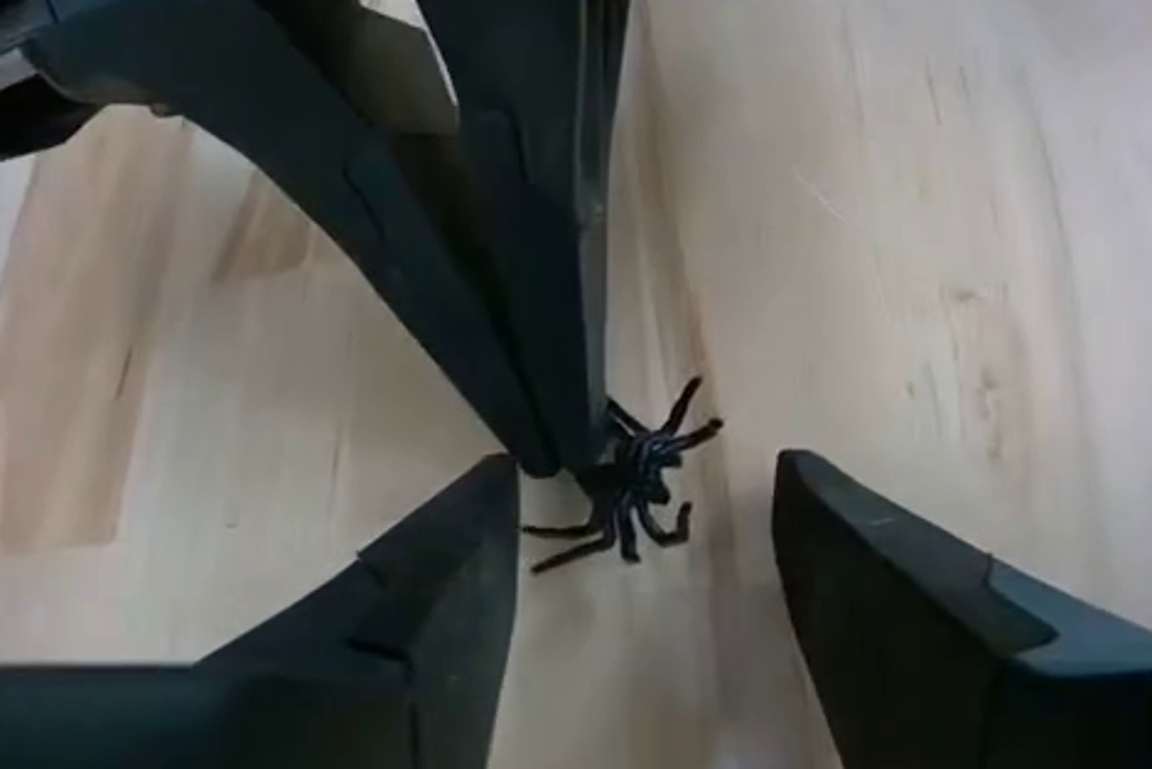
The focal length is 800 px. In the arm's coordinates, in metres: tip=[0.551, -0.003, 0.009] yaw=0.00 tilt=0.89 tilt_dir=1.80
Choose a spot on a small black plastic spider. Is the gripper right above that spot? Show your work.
Small black plastic spider: at (625, 485)
Spot straight below the gripper: (672, 509)
Gap right in the image ~ -0.006 m
Gap up in the image ~ 0.004 m
Image right, in the arm's axes = (cos(yaw), sin(yaw)) = (cos(0.00), sin(0.00)) = (1.000, 0.000)
Image up, in the arm's axes = (-sin(yaw), cos(yaw)) = (0.000, 1.000)
Move = gap right * image right + gap up * image up = -0.006 * (1.000, 0.000) + 0.004 * (0.000, 1.000) = (-0.006, 0.004) m
Goal = tip + move = (0.551, -0.003) + (-0.006, 0.004) = (0.545, 0.001) m
Length of the move = sqrt((-0.006)**2 + 0.004**2) = 0.007 m
Lined up (within 0.02 m)? 0.007 < 0.02, so yes
